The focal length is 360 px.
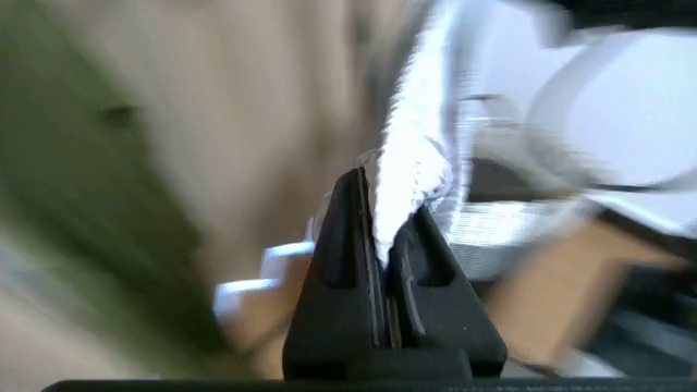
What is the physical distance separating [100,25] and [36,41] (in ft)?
0.266

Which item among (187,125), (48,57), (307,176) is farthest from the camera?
(307,176)

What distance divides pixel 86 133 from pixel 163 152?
0.436 feet

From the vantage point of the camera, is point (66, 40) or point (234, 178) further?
point (234, 178)

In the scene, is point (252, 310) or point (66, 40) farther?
point (252, 310)

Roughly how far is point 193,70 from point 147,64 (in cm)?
7.9

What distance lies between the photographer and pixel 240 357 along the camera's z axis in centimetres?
97.9

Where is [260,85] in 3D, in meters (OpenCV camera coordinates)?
(-0.176, -0.233, 0.747)

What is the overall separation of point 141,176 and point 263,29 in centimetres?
36.5

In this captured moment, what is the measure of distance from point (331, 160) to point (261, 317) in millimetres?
513

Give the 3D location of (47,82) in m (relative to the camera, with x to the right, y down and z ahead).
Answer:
(-0.415, -0.159, 0.491)

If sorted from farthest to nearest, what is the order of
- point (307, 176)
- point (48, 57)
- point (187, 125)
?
point (307, 176) → point (187, 125) → point (48, 57)

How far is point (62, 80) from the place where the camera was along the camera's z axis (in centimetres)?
50.3

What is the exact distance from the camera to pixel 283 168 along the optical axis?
913 mm

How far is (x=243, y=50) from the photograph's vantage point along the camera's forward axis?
68.1 cm

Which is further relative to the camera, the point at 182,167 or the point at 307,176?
the point at 307,176

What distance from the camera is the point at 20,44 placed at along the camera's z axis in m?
0.455

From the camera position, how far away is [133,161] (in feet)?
2.083

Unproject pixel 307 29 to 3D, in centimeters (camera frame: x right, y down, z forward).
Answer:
(-7.8, -35.5, 75.3)

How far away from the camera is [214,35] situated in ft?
2.061

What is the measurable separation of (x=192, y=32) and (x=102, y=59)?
0.485 ft

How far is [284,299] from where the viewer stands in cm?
109.1

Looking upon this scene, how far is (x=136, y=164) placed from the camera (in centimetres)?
64.3
